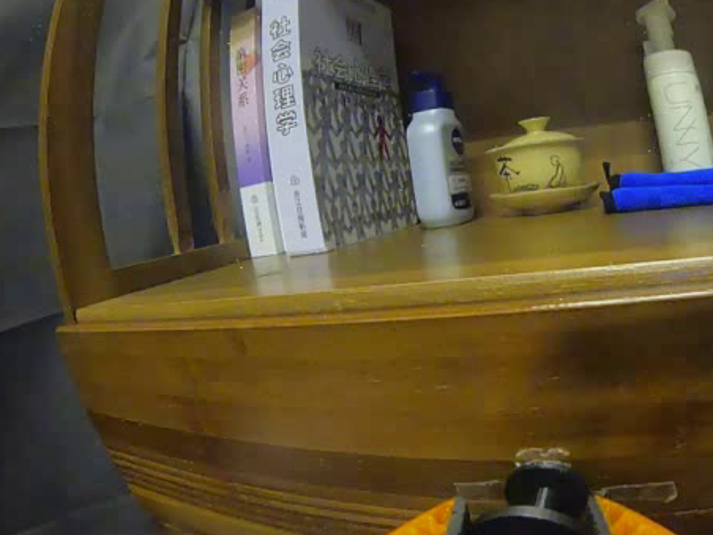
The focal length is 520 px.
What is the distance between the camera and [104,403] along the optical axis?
11.04 inches

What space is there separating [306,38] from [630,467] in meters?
0.35

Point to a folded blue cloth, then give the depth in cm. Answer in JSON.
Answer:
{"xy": [712, 183], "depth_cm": 25.8}

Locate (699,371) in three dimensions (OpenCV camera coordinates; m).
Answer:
(0.099, 0.036, 0.125)

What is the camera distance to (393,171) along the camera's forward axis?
0.44 metres

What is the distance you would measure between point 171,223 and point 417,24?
1.141 feet

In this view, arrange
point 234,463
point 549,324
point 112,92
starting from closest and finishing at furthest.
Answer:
point 549,324 → point 234,463 → point 112,92

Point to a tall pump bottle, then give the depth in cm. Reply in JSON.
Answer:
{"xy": [675, 95], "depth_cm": 32.0}

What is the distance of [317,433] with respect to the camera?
7.78 inches

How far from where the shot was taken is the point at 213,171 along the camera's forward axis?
39.6 centimetres

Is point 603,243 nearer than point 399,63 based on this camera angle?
Yes

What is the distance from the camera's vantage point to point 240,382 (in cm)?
21.3

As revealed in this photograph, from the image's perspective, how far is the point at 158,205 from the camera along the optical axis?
84.3 cm

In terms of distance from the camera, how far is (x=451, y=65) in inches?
19.30

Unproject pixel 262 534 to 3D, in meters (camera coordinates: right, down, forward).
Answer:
(-0.060, 0.153, 0.234)

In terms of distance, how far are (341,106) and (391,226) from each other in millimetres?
122

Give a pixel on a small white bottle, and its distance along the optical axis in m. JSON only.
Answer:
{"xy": [439, 160], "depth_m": 0.373}

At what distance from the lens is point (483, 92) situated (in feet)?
1.57

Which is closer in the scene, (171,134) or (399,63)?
(171,134)

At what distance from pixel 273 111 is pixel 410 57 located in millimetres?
237

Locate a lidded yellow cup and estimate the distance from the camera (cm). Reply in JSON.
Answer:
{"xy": [537, 161], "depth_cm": 34.5}
